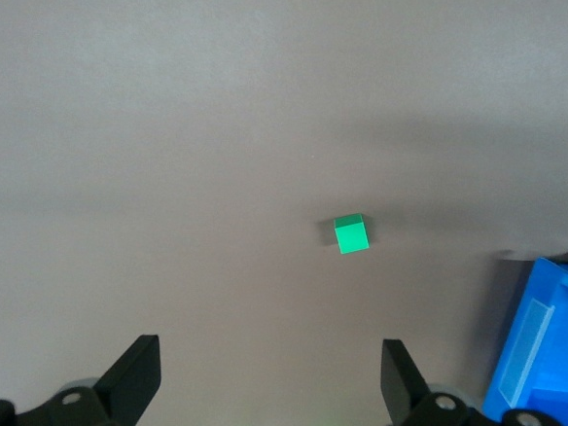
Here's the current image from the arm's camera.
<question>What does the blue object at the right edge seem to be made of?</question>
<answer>It seems to be made of plastic.</answer>
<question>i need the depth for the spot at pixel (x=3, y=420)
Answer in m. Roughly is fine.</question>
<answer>0.10</answer>
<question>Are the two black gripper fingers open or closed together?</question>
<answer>The gripper fingers are open, with a wide gap between them.</answer>
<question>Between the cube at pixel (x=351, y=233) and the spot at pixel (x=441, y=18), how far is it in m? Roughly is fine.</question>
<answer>0.25</answer>
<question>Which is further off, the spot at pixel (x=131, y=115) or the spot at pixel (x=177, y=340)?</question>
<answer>spot at pixel (x=177, y=340)</answer>
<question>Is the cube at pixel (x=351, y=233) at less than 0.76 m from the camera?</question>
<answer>Yes.</answer>
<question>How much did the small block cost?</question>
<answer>The photo can't tell.</answer>
